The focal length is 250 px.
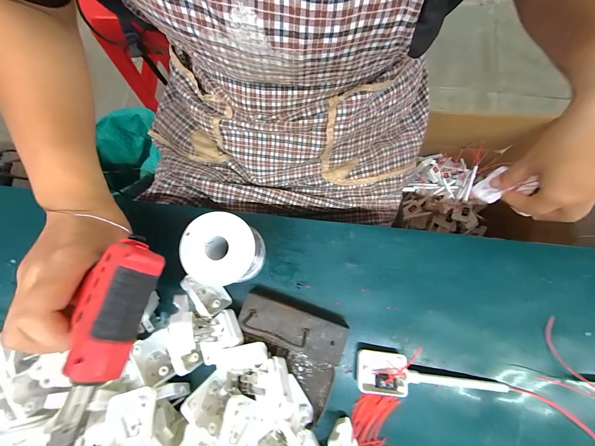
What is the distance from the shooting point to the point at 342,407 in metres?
0.266

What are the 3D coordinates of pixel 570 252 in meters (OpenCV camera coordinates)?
(0.306, 0.033, 0.283)

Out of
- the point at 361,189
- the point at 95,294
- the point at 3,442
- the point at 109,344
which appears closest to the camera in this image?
the point at 109,344

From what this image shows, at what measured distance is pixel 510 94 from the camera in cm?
104.2

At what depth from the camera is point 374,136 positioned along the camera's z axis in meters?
0.364

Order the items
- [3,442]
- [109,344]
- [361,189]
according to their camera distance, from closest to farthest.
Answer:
[109,344]
[3,442]
[361,189]

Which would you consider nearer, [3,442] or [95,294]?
[95,294]

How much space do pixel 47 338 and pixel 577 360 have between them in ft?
1.568

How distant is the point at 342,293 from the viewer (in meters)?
0.281

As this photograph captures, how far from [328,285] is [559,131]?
258 mm

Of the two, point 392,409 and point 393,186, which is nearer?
point 392,409

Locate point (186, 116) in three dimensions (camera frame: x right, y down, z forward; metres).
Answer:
(-0.167, -0.160, 0.381)

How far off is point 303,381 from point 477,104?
139.5 cm

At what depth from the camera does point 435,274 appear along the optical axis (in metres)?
0.286

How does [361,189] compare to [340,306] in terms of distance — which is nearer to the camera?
[340,306]

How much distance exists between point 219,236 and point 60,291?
0.374 ft

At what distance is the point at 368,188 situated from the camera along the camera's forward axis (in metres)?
0.397

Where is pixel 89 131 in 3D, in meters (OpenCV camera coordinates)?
(-0.217, -0.096, 0.264)

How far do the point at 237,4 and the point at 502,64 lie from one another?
1445 millimetres

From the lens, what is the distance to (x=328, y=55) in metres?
0.198

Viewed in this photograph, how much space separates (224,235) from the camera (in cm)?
23.0

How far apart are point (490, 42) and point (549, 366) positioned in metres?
1.486

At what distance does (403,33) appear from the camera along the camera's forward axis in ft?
0.634
